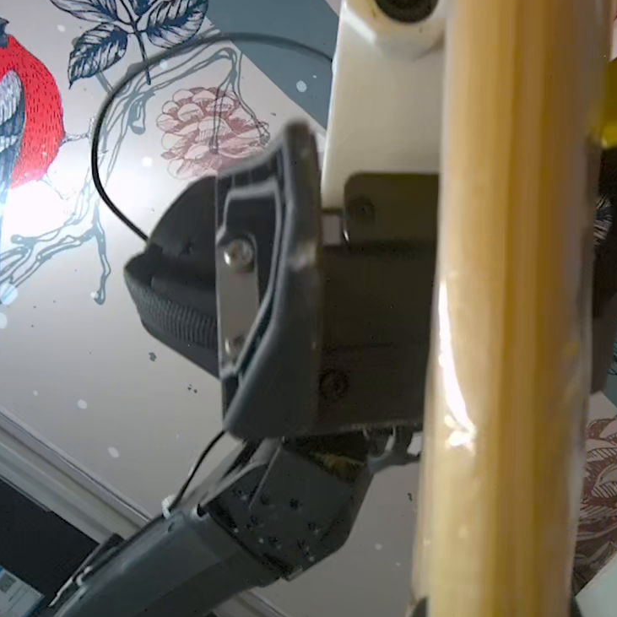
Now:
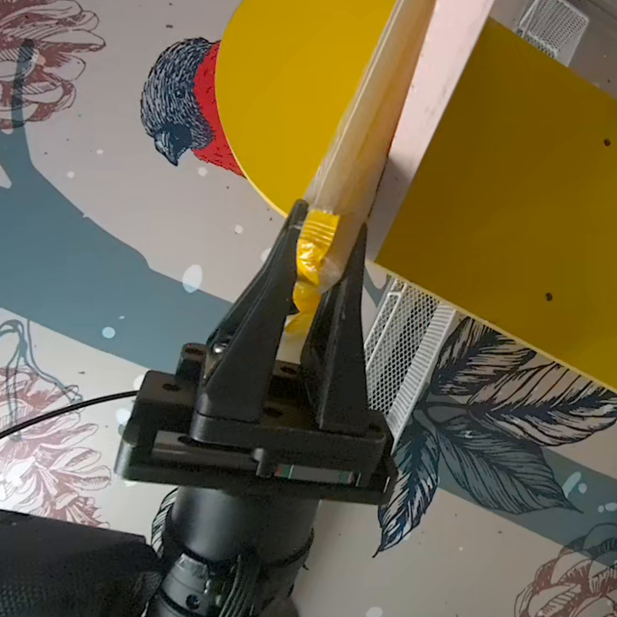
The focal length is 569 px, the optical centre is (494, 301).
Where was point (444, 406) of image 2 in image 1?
hidden
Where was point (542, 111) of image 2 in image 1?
out of view
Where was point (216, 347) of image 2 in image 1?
moved
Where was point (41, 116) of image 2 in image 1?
out of view
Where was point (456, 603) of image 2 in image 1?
hidden
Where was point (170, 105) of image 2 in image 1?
out of view
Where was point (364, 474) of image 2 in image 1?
moved
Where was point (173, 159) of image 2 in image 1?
out of view
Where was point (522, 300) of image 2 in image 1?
out of view
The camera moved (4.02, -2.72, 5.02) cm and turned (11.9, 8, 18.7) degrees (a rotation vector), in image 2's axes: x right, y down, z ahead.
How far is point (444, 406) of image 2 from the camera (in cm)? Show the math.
In image 1: hidden, so can't triangulate
Depth ≈ 60.9 cm
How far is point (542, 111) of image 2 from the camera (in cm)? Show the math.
In image 1: out of view, so can't triangulate
Depth ≈ 43.2 cm
